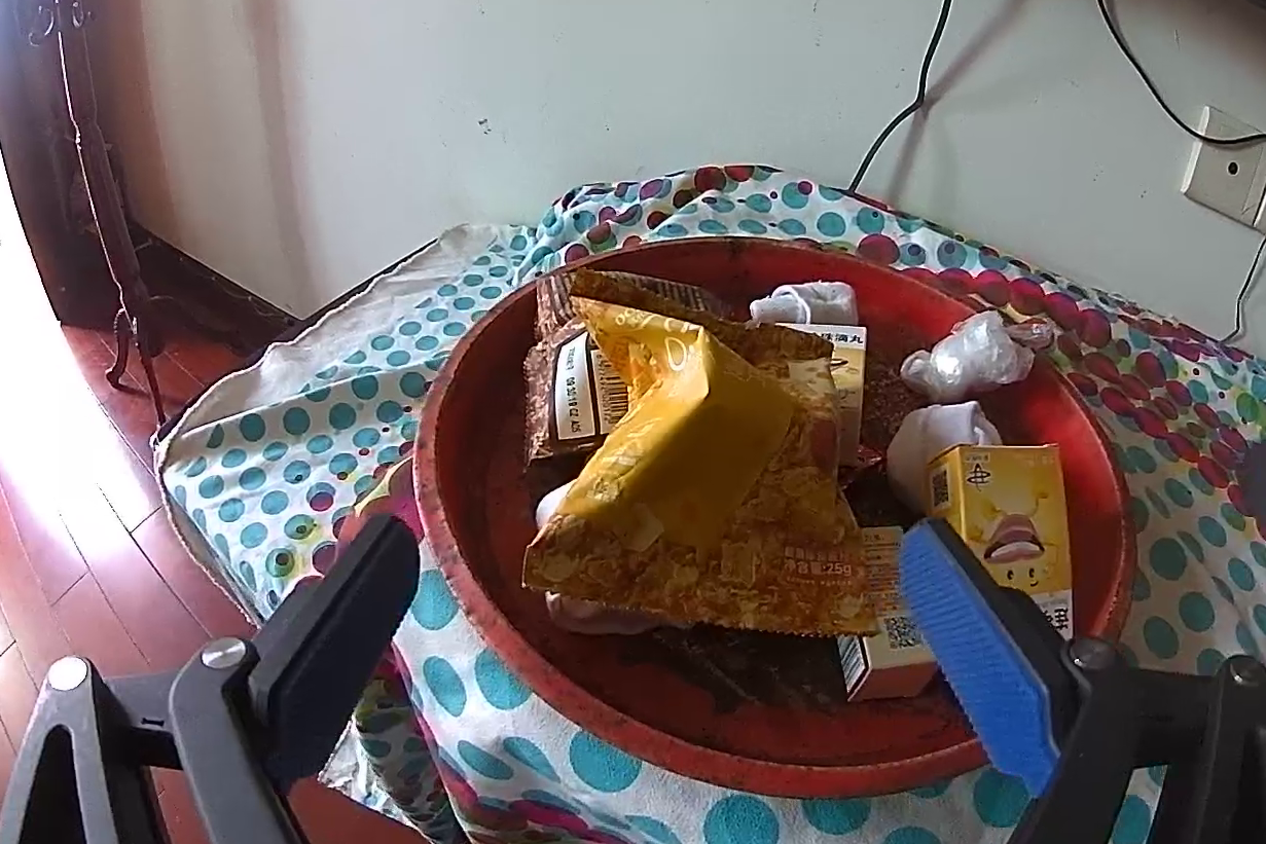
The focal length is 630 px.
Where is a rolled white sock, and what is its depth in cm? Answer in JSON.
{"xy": [808, 306], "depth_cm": 34.2}
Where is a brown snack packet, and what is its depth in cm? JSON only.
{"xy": [567, 389], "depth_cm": 25.6}
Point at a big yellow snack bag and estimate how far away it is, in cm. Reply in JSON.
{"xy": [700, 502], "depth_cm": 19.1}
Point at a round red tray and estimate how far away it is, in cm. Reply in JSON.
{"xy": [464, 450], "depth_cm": 26.3}
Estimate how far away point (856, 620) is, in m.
0.19
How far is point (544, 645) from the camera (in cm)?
20.5
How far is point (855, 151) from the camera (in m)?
0.54
